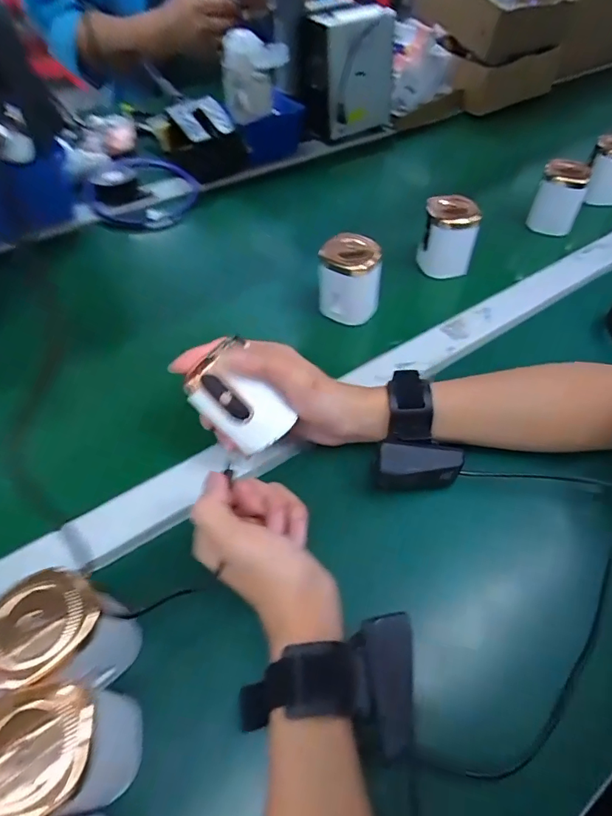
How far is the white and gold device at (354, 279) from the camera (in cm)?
46.9
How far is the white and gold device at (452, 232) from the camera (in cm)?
52.1
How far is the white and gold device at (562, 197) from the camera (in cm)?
57.7
